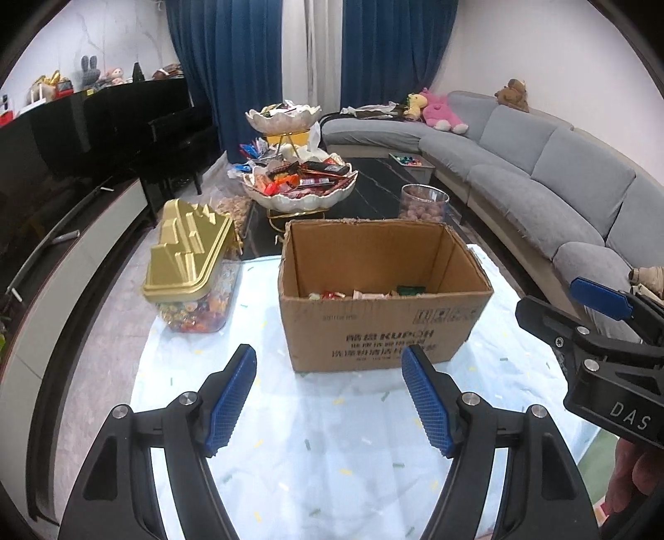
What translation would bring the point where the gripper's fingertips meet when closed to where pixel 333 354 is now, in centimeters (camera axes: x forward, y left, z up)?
(16.7, -0.6, -5.2)

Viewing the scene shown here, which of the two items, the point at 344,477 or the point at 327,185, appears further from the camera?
the point at 327,185

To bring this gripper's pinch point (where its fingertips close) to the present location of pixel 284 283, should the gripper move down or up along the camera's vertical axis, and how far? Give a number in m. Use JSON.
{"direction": "up", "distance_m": 0.034}

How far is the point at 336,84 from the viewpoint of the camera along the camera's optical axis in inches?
79.03

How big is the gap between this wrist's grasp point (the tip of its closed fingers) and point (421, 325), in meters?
0.168

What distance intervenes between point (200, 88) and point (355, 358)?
2857mm

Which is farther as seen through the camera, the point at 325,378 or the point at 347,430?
the point at 325,378

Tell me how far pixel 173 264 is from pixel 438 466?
1.420 ft

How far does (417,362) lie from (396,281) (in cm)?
32.9

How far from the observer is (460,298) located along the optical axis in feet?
0.774

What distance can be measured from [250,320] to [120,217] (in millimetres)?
1324

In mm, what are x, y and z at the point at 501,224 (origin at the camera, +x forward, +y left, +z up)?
(1008, -833, 282)

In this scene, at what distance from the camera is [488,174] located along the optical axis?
1.015 m

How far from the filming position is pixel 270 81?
1810 millimetres

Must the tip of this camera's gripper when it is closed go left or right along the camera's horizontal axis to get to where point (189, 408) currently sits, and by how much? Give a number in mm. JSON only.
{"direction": "left", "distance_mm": 46}

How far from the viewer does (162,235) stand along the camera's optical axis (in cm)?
31.5

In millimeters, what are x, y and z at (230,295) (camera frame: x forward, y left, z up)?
(428, 174, -24)

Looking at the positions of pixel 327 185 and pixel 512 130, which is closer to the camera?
pixel 327 185

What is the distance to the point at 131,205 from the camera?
1152 mm

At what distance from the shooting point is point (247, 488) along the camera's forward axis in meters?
0.215

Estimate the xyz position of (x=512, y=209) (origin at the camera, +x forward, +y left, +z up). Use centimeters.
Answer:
(86.5, -79.4, 31.7)

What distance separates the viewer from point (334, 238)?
1.157 feet

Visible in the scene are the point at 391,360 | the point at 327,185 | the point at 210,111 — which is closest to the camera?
the point at 391,360

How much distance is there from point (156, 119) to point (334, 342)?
1744 mm

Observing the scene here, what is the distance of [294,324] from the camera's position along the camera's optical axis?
0.831 ft

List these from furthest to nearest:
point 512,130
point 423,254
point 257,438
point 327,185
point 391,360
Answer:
point 512,130 > point 327,185 > point 423,254 > point 391,360 > point 257,438

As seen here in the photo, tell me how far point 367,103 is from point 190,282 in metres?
2.678
